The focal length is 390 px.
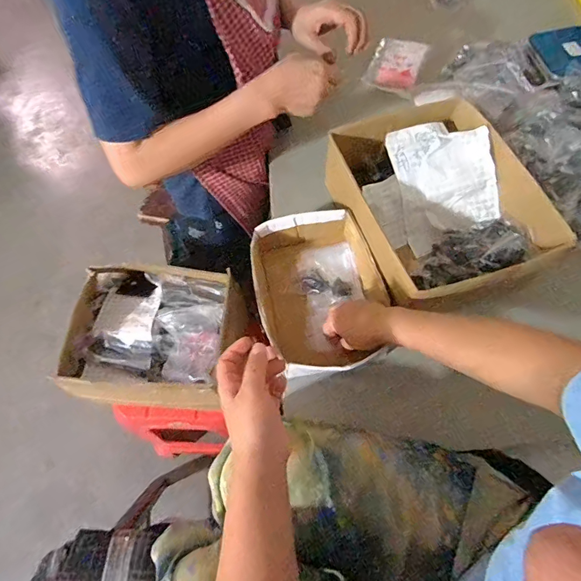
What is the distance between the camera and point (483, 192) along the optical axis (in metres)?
0.666

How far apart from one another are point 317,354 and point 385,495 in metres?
0.210

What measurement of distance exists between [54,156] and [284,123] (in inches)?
75.75

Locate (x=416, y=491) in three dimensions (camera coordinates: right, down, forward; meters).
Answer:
(0.143, 0.229, 0.449)

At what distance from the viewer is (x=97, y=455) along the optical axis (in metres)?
1.538

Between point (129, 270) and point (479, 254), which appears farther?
point (129, 270)

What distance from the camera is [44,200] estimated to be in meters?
1.929

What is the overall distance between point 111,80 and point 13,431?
58.52 inches

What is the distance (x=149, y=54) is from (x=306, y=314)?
42.6cm

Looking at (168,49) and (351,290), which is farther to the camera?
(351,290)

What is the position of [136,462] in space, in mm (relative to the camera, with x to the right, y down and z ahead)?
(-611, 683, 1567)

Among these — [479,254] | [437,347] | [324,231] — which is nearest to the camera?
[437,347]

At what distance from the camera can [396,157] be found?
2.158 feet

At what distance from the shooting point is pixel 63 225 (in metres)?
1.971

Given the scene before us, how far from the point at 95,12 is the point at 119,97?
9.5cm

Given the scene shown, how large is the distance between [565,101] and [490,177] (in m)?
0.319

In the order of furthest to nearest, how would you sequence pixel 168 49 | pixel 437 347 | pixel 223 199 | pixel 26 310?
pixel 26 310 > pixel 223 199 > pixel 168 49 > pixel 437 347

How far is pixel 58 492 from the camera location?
1.461 metres

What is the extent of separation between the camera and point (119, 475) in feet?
5.028

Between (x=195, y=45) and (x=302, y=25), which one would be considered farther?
(x=302, y=25)

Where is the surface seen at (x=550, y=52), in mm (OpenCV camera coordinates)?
(565, -519, 859)

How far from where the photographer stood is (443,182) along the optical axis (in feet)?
2.144

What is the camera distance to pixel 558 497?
293mm
